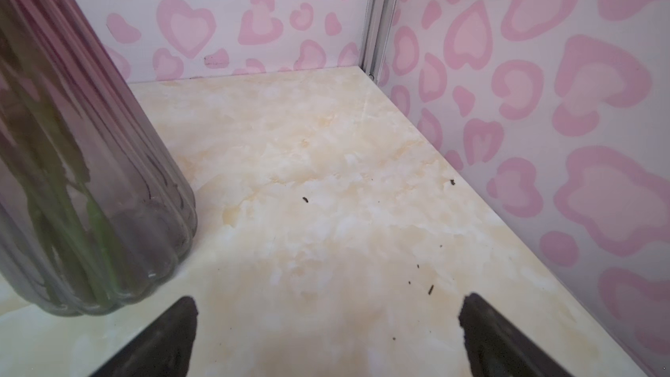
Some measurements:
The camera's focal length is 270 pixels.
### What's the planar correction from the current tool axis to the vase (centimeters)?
Left by 11.5 cm, up by 1.8 cm.

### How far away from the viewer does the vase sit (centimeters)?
12.1 cm.

